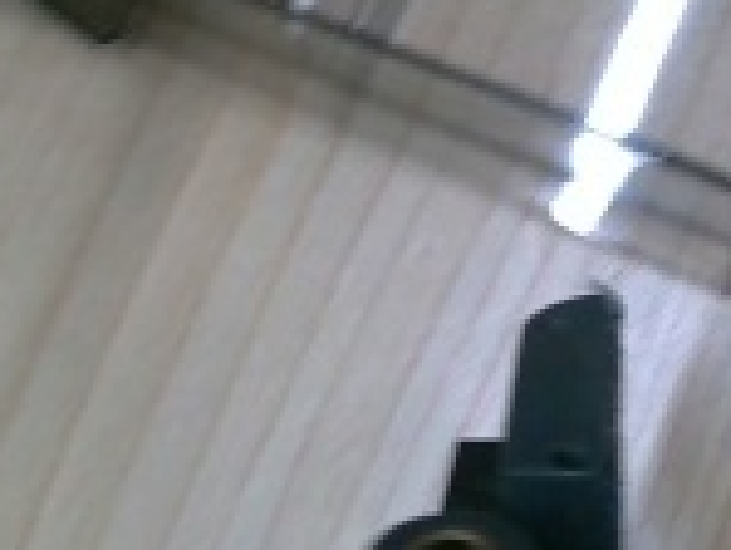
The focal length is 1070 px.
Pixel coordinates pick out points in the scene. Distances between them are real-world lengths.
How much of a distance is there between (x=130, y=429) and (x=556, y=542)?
96mm

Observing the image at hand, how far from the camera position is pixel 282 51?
0.162m

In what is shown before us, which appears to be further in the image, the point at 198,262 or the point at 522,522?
the point at 198,262

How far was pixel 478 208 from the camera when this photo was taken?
147mm

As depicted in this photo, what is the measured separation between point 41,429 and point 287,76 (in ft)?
0.203

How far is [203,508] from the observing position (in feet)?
0.500

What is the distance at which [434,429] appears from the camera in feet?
0.469

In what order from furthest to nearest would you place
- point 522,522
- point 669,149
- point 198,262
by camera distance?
1. point 198,262
2. point 669,149
3. point 522,522

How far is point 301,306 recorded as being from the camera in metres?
0.153

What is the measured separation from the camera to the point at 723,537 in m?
0.127

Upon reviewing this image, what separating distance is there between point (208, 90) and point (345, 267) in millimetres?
35

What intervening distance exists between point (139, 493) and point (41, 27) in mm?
74

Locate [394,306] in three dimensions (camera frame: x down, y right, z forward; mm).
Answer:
(4, 5, 148)

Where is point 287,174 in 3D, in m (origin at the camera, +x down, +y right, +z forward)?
(-0.014, -0.010, 0.158)

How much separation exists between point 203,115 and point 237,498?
5.6 cm

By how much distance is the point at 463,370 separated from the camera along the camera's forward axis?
0.143m

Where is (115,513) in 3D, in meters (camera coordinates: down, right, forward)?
(0.034, -0.034, 0.157)

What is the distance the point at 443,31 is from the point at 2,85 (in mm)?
70

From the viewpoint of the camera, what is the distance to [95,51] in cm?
17.3

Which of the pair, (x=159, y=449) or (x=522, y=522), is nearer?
(x=522, y=522)

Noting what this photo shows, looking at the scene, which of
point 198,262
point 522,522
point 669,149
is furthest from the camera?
point 198,262

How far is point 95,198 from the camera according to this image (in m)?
0.168
